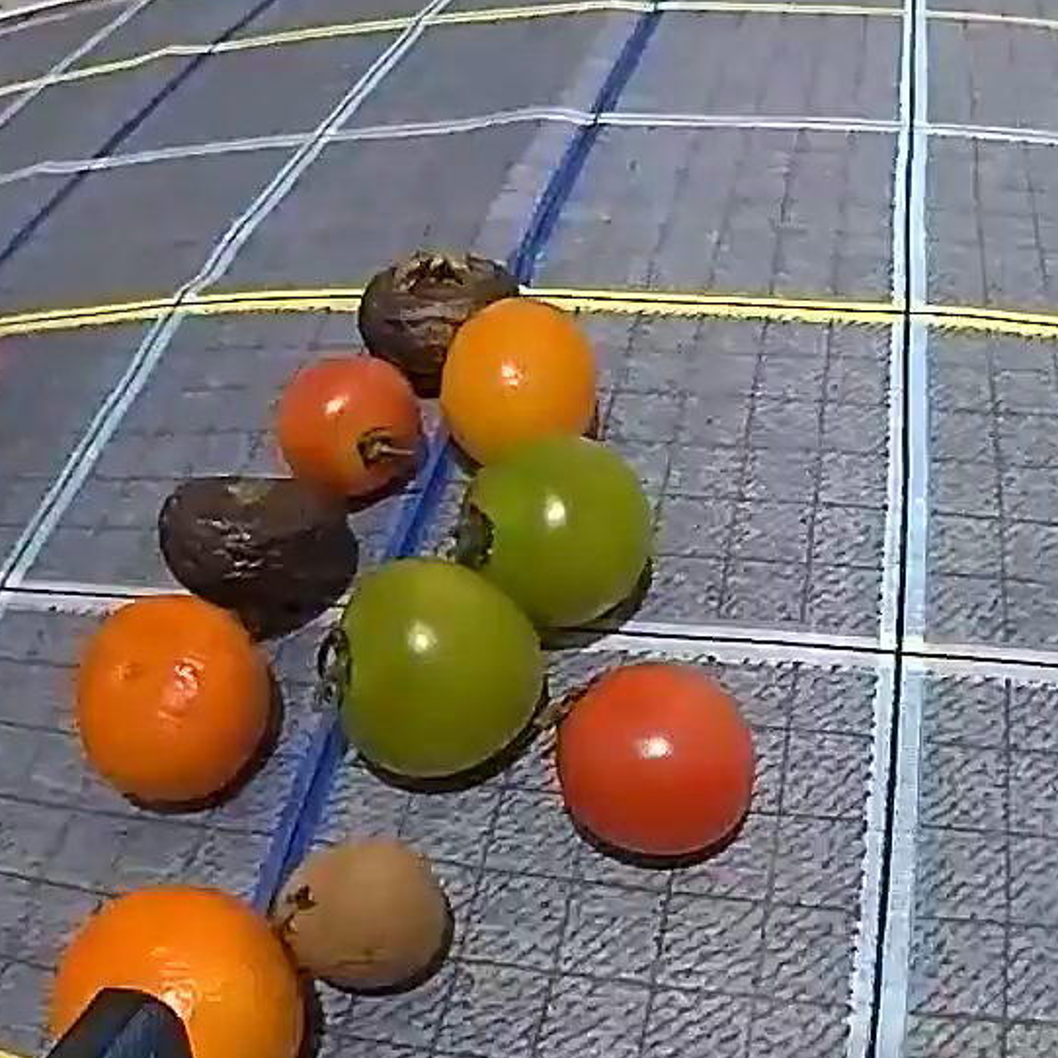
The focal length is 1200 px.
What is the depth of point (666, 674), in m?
0.191
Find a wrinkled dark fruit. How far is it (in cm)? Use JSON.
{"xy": [416, 295], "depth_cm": 27.2}
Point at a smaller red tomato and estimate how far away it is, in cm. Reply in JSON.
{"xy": [352, 418], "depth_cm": 24.3}
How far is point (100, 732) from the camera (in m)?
0.197
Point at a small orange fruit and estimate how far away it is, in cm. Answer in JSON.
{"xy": [211, 957], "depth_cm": 15.9}
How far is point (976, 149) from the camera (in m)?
0.345
